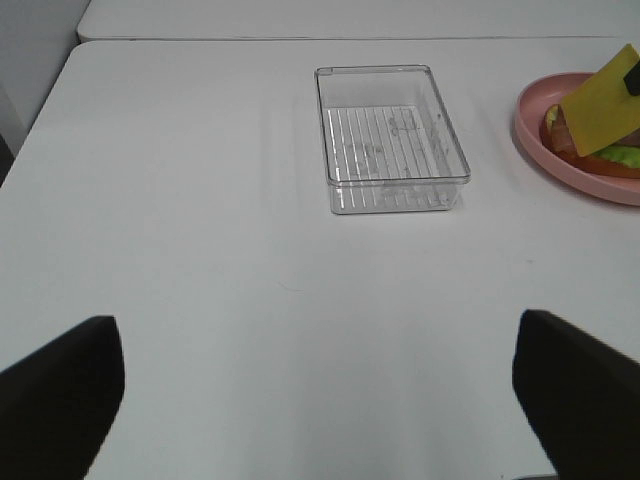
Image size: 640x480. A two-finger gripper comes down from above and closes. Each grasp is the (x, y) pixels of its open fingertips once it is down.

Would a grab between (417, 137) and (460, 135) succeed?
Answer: Yes

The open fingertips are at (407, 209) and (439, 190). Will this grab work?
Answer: No

